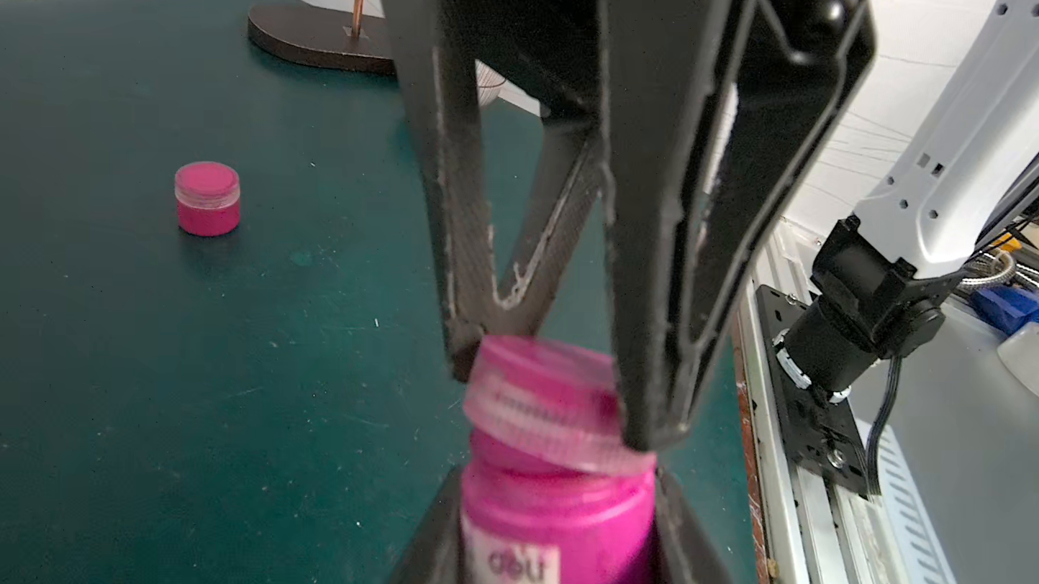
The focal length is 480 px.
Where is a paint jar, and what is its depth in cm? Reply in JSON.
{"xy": [554, 541], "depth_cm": 6.8}
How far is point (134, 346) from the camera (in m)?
0.245
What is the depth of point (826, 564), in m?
0.305
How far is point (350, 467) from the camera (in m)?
0.241
